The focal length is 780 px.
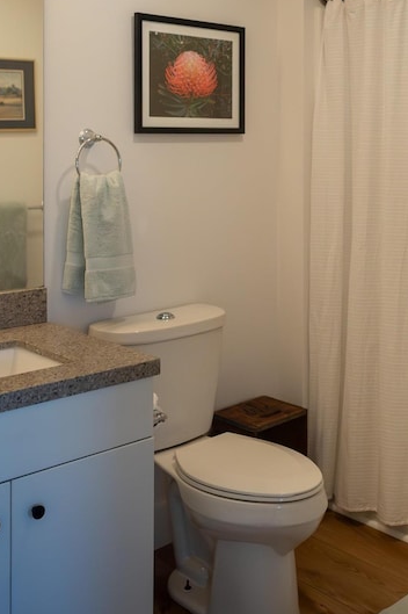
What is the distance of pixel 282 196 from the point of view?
3071 millimetres

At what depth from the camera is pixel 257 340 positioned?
307 centimetres

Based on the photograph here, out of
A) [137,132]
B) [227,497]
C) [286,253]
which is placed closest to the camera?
[227,497]

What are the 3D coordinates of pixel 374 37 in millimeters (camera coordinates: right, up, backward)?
(606, 954, -2668)

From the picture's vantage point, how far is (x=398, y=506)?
2816 mm

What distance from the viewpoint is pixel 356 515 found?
117 inches

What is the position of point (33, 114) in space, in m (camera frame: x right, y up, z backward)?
(-0.50, 0.56, -2.26)

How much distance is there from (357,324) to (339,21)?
1119 millimetres

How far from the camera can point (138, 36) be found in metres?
2.47

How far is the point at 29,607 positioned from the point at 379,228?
5.46 ft

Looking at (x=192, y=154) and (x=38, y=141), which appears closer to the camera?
(x=38, y=141)

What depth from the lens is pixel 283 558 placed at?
225cm

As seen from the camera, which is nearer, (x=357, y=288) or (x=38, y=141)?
(x=38, y=141)

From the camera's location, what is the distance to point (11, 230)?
2.26 metres

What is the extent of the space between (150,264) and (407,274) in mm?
893

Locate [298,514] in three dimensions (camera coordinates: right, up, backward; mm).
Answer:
(255, -551, -2137)

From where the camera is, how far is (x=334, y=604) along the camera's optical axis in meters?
2.44

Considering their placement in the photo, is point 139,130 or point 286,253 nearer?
point 139,130

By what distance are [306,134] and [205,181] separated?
46 cm

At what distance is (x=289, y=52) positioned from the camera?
9.61 feet

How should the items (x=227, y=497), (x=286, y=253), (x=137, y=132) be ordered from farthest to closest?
1. (x=286, y=253)
2. (x=137, y=132)
3. (x=227, y=497)

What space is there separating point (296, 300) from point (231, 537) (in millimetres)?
1117

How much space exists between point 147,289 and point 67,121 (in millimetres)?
627
